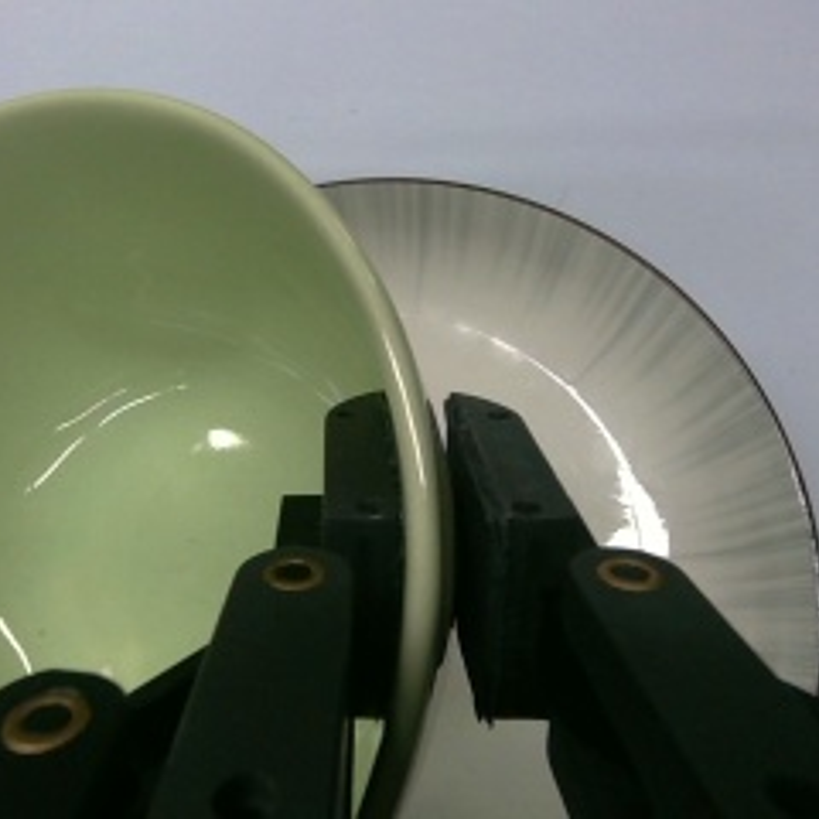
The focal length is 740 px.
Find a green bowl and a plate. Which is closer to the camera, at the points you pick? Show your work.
Green bowl: pixel (46, 349), depth ≈ 12.1 cm
Plate: pixel (554, 329), depth ≈ 17.9 cm
Depths: 12.1 < 17.9
Answer: green bowl
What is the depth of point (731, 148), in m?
0.203
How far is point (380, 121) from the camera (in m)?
0.229
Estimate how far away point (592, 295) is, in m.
0.171
